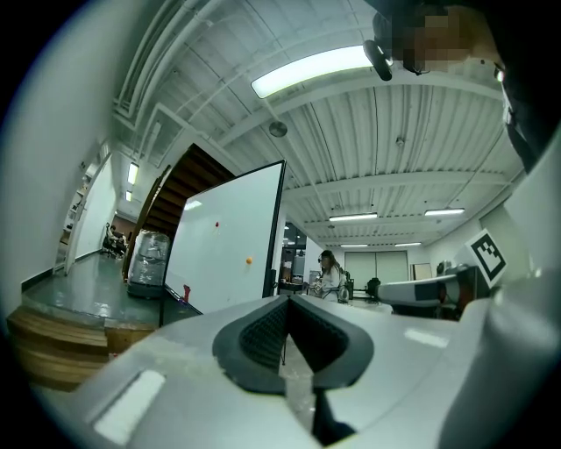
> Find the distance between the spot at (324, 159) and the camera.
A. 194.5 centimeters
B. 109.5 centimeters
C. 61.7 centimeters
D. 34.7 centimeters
A
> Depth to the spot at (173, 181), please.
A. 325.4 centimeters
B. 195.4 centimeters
B
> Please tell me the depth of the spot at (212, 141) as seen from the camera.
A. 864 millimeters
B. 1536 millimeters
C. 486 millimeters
B
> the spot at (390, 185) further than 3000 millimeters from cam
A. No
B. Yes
A
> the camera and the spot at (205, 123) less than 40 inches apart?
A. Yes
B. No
B
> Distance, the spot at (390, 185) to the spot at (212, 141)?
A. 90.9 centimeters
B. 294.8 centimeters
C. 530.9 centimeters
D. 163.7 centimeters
B
